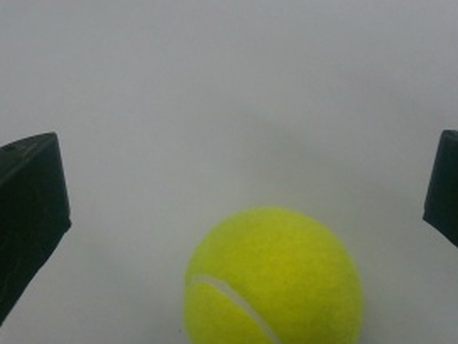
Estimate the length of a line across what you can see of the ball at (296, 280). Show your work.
True span ~ 5.9 cm
Opposite edges: (186, 280), (359, 280)
Span in the image = 359 - 186 = 173 px
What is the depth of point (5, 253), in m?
0.066
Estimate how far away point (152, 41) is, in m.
0.255
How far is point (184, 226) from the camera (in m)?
0.191
